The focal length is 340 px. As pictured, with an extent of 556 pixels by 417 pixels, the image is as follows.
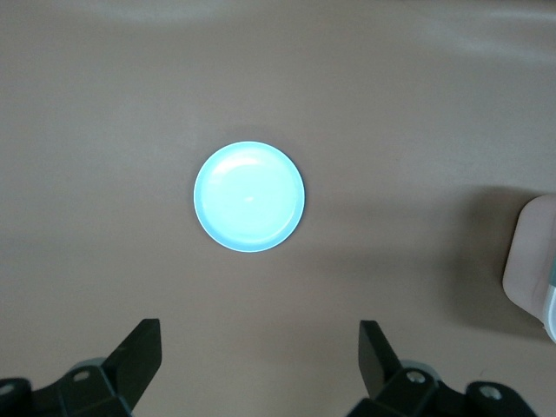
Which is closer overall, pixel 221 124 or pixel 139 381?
pixel 139 381

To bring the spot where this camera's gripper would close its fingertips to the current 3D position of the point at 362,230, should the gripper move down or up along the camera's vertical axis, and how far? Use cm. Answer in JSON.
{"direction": "up", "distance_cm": 3.0}

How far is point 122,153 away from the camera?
58.0 centimetres

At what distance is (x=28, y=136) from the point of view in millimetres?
580

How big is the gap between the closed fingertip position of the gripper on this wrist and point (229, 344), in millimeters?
488

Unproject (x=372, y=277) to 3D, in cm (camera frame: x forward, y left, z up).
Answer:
(59.4, -16.1, -11.5)

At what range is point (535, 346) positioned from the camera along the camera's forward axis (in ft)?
1.972

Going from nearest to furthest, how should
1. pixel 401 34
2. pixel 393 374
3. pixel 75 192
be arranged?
pixel 393 374 < pixel 401 34 < pixel 75 192

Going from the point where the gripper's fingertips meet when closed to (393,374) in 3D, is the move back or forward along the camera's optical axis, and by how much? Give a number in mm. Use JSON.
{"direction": "back", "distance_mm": 51}

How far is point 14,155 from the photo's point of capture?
0.583 metres

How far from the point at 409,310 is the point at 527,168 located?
31.7cm

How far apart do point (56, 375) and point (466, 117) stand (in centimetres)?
86.9

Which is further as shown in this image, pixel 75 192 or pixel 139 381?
pixel 75 192

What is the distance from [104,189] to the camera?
1.925 feet

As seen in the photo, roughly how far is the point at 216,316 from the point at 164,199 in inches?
9.01

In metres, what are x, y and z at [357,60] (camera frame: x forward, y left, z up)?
(0.557, -0.127, 0.252)

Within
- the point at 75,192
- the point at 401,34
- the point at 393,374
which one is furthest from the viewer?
the point at 75,192

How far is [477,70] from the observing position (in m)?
0.555

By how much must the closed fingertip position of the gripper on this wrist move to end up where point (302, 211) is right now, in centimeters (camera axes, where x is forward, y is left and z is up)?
(41.9, -4.8, 6.3)

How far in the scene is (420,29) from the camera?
1.803 ft

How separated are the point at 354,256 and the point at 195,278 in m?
0.286

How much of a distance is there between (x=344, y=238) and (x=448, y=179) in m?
0.205

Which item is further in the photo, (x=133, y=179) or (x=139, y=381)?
(x=133, y=179)

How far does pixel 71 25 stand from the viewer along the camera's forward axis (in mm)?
559

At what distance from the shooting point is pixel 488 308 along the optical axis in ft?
1.954

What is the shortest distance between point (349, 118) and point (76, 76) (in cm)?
47.1

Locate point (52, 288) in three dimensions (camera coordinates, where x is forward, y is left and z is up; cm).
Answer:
(60.6, 41.5, -13.9)
